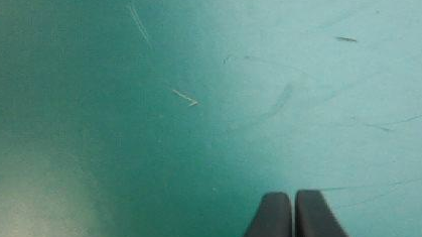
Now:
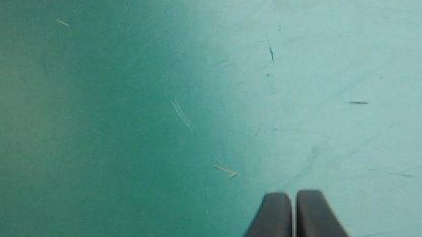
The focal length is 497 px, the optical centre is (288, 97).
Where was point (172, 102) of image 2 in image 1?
[129, 7]
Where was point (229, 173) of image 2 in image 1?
[188, 101]
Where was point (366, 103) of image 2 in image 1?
[355, 40]
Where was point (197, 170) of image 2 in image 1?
[152, 93]
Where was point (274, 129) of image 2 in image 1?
[246, 57]
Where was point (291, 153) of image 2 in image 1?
[262, 88]
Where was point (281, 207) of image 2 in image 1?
on the gripper
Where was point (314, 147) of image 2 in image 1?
[289, 84]
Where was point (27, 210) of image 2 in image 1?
out of view
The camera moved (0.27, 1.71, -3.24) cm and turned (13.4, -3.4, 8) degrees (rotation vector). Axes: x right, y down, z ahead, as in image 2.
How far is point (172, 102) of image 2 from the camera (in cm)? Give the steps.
Same point in image 1: (129, 7)
Lens distortion: small
With the camera's turn undone = (129, 7) rotated by (-13.4, 3.4, -8) degrees = (160, 145)
Parallax in y = 145 - 102 = 43 px
Pixels from centre = 145 - 97 = 48 px
Depth = (focal length · move down - pixels from centre · move ahead) / parallax = (497 · 1.71 - 48 · (-3.24)) / 43 = (849.87 - (-155.52)) / 43 = 1005.39 / 43 = 23.4 cm
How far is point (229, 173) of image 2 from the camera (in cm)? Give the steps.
Same point in image 1: (188, 101)
Lens distortion: small
With the camera's turn undone = (188, 101) rotated by (-13.4, 3.4, -8) degrees = (225, 231)
Parallax in y = 231 - 173 = 58 px
Pixels from centre = 231 - 97 = 134 px
Depth = (focal length · move down - pixels from centre · move ahead) / parallax = (497 · 1.71 - 134 · (-3.24)) / 58 = (849.87 - (-434.16)) / 58 = 1284.03 / 58 = 22.1 cm
